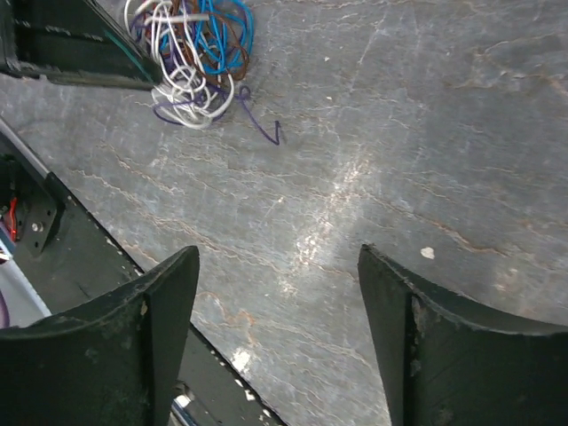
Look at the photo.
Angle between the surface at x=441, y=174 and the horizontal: 0°
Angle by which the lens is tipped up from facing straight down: 28°
